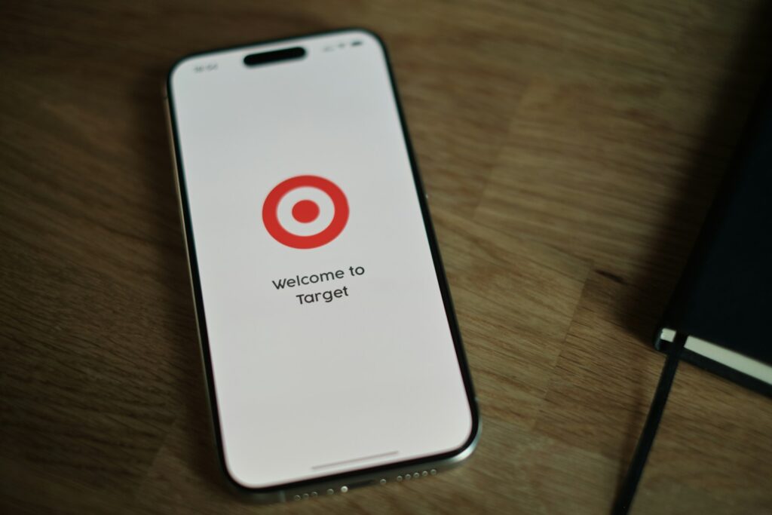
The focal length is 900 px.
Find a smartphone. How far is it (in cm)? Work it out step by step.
Location: (314, 268)
Edge pixels: (267, 44), (359, 484)
Size in the image = √((359 - 267)² + (484 - 44)²) = 450 px
True size ≈ 14.0 cm
Distance = focal length × true size / size in the image = 900 × 14.0 / 450 = 28.0 cm
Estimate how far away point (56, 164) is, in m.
0.301
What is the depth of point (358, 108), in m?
0.301
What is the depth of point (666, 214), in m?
0.289
